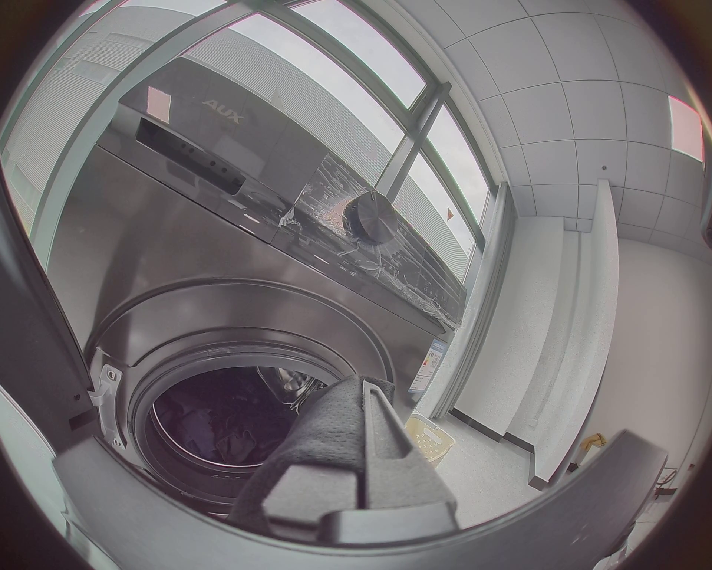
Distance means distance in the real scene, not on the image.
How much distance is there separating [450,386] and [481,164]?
252.0 cm

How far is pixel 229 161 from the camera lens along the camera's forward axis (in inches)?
4.75

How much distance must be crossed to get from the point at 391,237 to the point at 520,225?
315.1 centimetres

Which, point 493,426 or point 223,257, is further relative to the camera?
point 493,426

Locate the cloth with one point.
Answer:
(326, 438)

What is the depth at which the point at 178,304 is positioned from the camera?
0.13m

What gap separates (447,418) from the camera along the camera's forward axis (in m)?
1.75

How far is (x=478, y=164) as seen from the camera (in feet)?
6.03

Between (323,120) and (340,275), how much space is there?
1.11 metres

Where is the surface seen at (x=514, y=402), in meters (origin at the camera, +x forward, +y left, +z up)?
(1.500, -1.708, -1.276)

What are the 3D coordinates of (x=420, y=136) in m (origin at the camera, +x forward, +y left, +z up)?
(1.093, -0.444, 1.022)

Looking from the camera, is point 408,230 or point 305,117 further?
point 305,117

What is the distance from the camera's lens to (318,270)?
19.0 cm

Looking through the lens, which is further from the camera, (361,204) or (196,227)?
(361,204)

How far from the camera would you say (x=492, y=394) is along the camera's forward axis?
5.540 feet

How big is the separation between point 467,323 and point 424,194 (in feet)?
4.10

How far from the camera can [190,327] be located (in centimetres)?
14.0

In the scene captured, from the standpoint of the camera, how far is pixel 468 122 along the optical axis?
1.46 m
